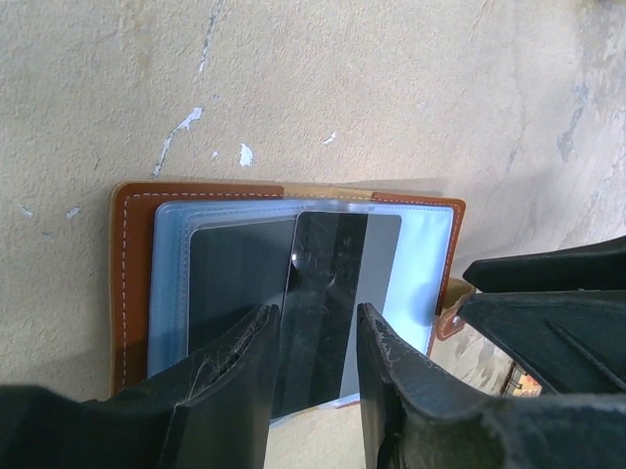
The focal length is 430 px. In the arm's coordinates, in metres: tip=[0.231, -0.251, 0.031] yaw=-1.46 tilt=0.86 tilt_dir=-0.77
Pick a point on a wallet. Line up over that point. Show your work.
Wallet: at (138, 197)
Where the gripper would land: (292, 299)
Gap right in the image ≈ -0.047 m
Gap up in the image ≈ 0.046 m
Image right, in the arm's axes = (cos(yaw), sin(yaw)) = (cos(-1.46), sin(-1.46)) = (0.111, -0.994)
Image up, in the arm's axes = (-sin(yaw), cos(yaw)) = (0.994, 0.111)
Move = gap right * image right + gap up * image up = -0.047 * (0.111, -0.994) + 0.046 * (0.994, 0.111) = (0.041, 0.052) m
Target = tip + move = (0.231, -0.251) + (0.041, 0.052) = (0.272, -0.199) m
Distance to move = sqrt(0.041^2 + 0.052^2) = 0.066 m
Lined up to begin with (within 0.02 m)? 0.066 >= 0.02, so no
